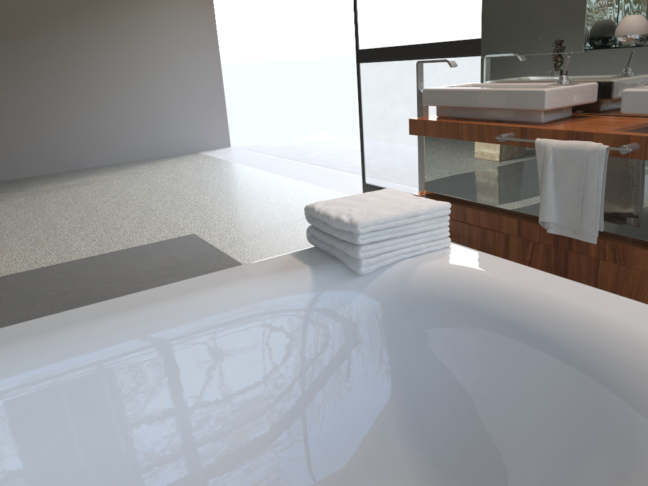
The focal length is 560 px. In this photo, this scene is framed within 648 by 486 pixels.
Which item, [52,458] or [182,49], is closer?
[52,458]

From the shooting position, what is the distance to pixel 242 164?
618 cm

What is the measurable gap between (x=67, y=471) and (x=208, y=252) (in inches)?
85.7

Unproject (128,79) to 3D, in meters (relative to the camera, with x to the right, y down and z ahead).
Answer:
(-2.34, -1.89, 6.70)

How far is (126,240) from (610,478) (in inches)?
128

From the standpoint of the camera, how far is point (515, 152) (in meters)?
2.45

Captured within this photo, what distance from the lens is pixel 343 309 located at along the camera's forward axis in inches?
57.4

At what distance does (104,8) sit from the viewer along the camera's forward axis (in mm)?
6402

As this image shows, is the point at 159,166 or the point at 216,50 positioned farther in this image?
the point at 216,50

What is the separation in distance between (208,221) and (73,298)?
1.34 meters

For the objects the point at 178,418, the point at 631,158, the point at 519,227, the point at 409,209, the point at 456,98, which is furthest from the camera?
the point at 456,98

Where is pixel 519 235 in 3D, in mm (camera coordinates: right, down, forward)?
(858, -10, 2466)

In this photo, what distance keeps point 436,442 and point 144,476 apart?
2.19 feet

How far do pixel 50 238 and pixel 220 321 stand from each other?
9.71 ft

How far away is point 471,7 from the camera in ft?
17.2

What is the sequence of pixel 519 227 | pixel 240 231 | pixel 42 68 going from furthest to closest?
pixel 42 68 → pixel 240 231 → pixel 519 227

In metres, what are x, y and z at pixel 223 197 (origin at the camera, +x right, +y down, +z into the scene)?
(-0.84, -0.34, 4.68)

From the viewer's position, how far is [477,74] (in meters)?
5.33

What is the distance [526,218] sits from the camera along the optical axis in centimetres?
246

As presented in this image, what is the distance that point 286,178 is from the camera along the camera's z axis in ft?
17.3

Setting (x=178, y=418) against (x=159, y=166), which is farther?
(x=159, y=166)

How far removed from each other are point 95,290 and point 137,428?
178cm

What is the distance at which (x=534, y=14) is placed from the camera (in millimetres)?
2668
